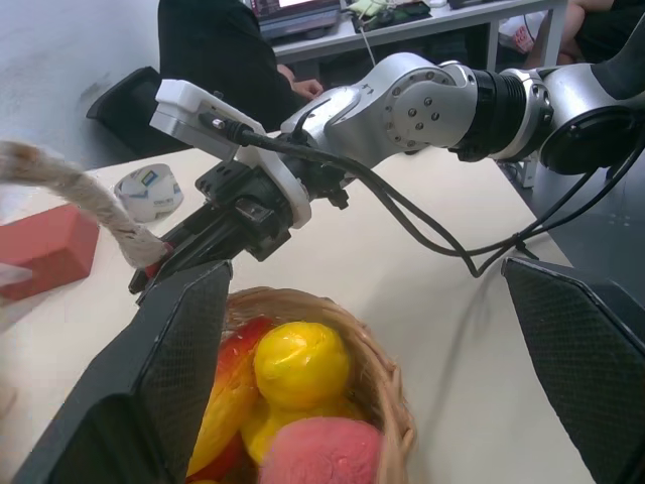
(1) Which has the larger depth value, the spot at pixel (427, 387) or the spot at pixel (354, 97)?
Solution: the spot at pixel (427, 387)
(2) Where along the depth axis is the spot at pixel (177, 411), counting from the camera?
Solution: about 2.6 inches
(3) How far away does the spot at pixel (578, 99) sit from the point where this was shot?
Solution: about 11.3 inches
(4) How far does the camera sit from the spot at pixel (595, 344)?
Solution: about 2.7 inches
(5) The spot at pixel (512, 269) and the spot at pixel (223, 383): which one is nearer to the camera?
Solution: the spot at pixel (512, 269)
